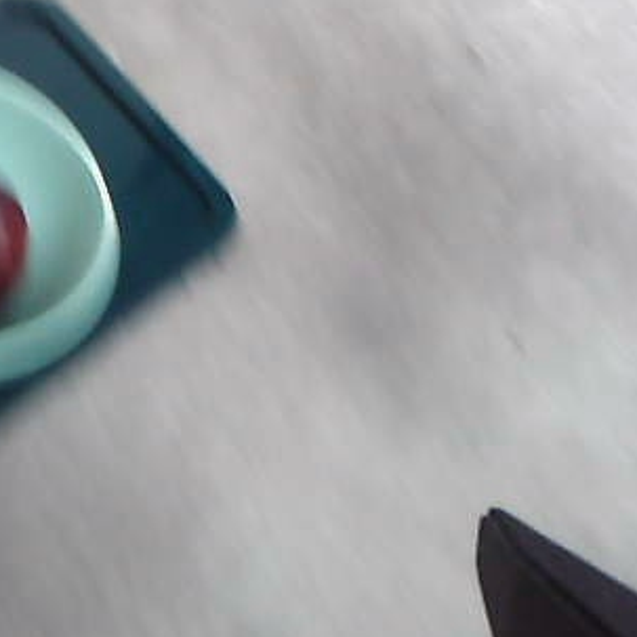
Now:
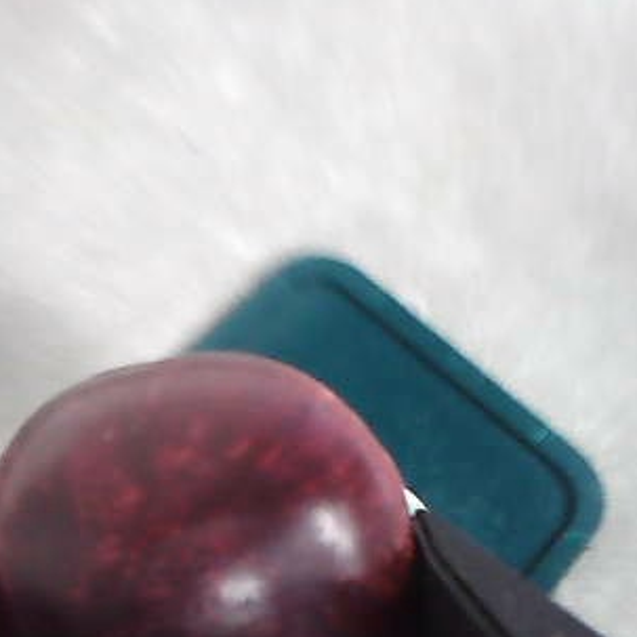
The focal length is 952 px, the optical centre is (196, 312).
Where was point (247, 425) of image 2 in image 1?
moved
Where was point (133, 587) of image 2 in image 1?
moved
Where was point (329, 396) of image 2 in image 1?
moved
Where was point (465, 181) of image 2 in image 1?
out of view
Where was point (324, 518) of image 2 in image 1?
moved
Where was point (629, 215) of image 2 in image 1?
[293, 39]
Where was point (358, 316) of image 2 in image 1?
[60, 49]
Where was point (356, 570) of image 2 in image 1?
moved
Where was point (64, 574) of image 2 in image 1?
moved
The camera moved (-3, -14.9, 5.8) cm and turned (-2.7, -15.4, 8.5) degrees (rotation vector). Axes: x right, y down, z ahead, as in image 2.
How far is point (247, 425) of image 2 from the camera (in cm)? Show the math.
Match in image 1: it moved, so can't triangulate
Estimated depth ≈ 11.0 cm
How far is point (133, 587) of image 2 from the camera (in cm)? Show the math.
Match in image 1: it moved, so can't triangulate
Estimated depth ≈ 9.9 cm
